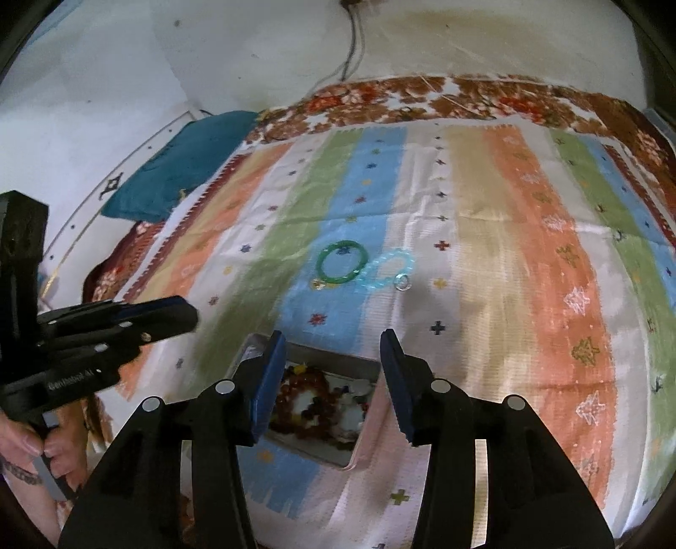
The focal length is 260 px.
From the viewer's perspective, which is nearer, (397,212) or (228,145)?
(397,212)

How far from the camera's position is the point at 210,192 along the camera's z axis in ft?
2.281

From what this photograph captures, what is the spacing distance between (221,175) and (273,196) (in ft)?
1.191

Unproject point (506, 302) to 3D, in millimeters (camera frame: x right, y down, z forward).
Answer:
(191, 30, 248)

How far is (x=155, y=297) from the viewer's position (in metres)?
0.444

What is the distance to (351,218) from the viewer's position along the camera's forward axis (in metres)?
0.413

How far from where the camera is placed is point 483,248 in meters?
0.297

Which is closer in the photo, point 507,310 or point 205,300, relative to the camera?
point 507,310

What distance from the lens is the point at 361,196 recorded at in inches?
17.48

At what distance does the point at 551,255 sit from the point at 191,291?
22.52 inches

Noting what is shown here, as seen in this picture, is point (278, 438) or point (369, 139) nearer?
point (278, 438)

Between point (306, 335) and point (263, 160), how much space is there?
23.86 inches

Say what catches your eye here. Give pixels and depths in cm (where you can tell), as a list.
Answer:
- bracelet (310, 401)
- small ring (401, 281)
- tray (338, 359): 22.3 cm
- teal pillow (177, 168): 70.2 cm

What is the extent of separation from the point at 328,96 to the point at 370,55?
0.236 m

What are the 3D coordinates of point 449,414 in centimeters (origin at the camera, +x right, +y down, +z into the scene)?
(3.3, 4.0, 6.3)

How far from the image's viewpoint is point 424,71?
664 millimetres

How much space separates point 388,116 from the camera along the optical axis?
656 mm

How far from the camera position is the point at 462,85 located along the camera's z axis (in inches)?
23.34
